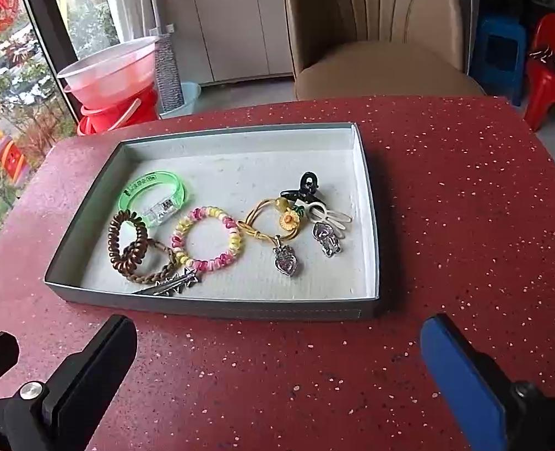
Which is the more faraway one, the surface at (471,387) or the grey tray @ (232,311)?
grey tray @ (232,311)
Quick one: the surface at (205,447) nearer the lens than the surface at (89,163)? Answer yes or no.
yes
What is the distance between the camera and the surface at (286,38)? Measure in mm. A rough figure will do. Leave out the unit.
1452
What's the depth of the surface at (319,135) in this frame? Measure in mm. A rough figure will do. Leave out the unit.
363
